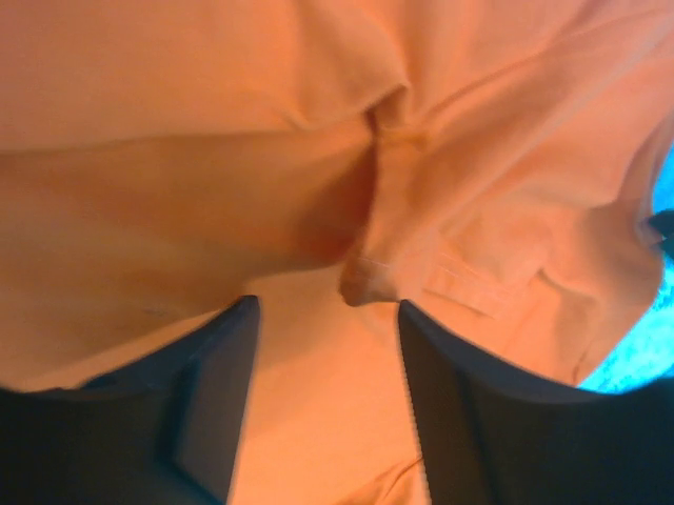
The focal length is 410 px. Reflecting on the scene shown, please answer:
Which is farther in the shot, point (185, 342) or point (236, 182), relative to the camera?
point (236, 182)

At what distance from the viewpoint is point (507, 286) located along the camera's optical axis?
8.92 inches

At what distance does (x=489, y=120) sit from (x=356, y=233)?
6.6cm

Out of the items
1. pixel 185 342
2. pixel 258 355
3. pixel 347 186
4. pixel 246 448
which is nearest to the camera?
pixel 185 342

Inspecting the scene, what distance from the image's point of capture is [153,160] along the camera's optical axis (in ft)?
0.383

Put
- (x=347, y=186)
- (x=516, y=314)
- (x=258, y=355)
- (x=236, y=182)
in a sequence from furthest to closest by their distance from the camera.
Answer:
(x=516, y=314)
(x=258, y=355)
(x=347, y=186)
(x=236, y=182)

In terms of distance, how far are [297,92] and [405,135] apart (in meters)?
0.045

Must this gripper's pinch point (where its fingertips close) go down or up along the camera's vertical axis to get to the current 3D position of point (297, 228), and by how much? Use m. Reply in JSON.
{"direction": "up", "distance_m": 0.028}

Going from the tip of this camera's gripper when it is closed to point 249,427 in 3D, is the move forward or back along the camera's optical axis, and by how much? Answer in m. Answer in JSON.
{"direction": "forward", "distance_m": 0.044}

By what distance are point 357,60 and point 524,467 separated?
4.43 inches

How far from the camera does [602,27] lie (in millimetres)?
164

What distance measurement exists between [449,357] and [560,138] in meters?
0.148

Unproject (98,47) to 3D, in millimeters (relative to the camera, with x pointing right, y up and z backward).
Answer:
(-56, 51, -99)

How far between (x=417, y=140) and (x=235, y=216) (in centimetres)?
7.1

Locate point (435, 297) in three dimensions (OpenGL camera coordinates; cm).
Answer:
(5.4, -2.1, -21.0)

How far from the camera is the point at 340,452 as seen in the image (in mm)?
246

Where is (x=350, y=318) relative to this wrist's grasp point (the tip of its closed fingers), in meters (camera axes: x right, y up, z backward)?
(0.011, -0.011, -0.041)

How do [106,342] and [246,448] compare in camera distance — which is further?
[246,448]

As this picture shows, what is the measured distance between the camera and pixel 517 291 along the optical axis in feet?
0.783

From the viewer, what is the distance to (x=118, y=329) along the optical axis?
5.41 inches

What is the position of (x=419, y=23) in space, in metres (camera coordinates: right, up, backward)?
(0.028, 0.072, -0.127)

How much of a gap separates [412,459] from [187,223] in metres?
0.255

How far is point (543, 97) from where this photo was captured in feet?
0.520

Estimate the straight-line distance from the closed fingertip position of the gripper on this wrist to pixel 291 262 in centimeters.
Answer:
2.2

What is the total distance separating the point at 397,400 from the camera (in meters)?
0.248

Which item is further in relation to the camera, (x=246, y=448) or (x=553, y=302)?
(x=553, y=302)

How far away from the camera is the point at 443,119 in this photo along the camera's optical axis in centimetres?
15.1
